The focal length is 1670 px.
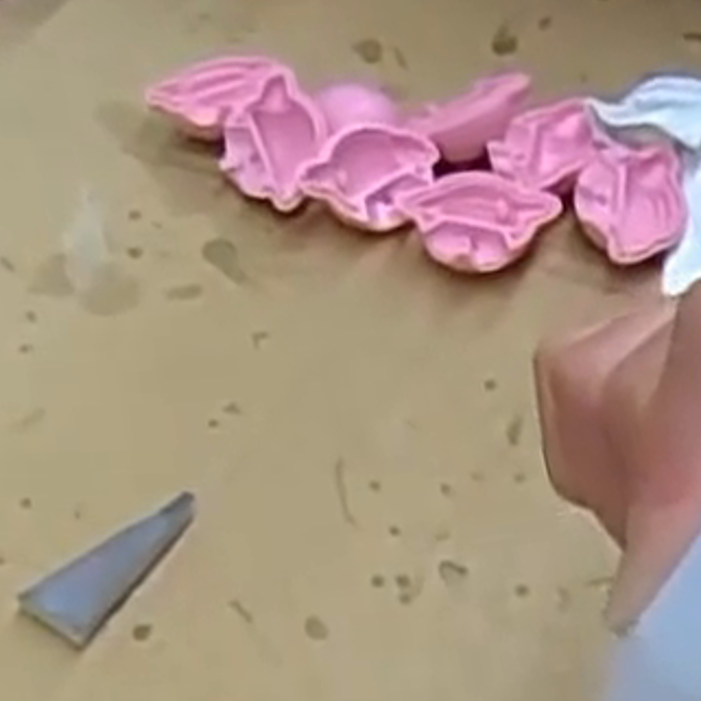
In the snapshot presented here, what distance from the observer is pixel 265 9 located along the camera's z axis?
49.7cm

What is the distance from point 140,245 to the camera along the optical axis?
423 mm

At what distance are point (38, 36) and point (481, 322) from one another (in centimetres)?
16.7

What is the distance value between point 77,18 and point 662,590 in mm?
325

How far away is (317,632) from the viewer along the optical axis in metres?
0.342

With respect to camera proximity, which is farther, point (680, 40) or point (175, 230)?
point (680, 40)

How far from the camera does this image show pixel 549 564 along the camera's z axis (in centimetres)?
35.5

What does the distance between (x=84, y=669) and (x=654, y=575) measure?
0.155 m

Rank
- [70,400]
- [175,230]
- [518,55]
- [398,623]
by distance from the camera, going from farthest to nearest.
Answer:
1. [518,55]
2. [175,230]
3. [70,400]
4. [398,623]

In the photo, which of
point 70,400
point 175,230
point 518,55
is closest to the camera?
point 70,400

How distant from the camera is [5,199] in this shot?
42.8cm

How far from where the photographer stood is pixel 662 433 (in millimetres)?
212

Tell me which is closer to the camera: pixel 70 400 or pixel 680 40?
pixel 70 400

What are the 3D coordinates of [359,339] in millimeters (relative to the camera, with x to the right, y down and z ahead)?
(2, -3, 403)

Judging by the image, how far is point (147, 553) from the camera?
348 millimetres

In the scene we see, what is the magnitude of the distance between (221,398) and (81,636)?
0.235 feet

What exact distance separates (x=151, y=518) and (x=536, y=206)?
130 mm

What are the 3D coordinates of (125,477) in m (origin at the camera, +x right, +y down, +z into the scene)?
(-0.049, 0.028, 0.370)

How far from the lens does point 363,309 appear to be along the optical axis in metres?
0.411

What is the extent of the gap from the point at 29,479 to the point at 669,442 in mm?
195

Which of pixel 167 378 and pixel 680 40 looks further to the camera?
pixel 680 40

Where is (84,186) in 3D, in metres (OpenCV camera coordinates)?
(-0.069, -0.043, 0.434)

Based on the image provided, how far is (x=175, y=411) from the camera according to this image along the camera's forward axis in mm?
385
